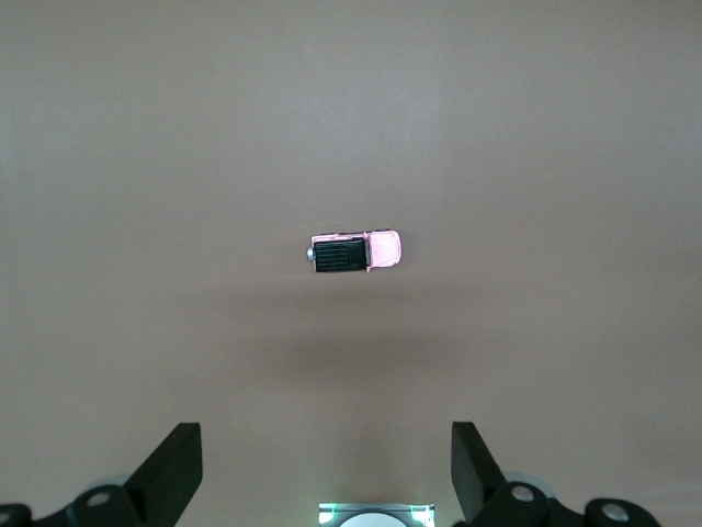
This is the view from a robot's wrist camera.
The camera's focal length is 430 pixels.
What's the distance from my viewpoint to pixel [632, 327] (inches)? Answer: 25.4in
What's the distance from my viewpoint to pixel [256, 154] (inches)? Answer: 23.9in
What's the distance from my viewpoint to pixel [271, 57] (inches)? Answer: 22.9in
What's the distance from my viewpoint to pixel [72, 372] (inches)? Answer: 26.6in
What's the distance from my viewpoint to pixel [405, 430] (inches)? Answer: 27.0in
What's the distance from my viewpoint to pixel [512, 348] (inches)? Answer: 25.8in
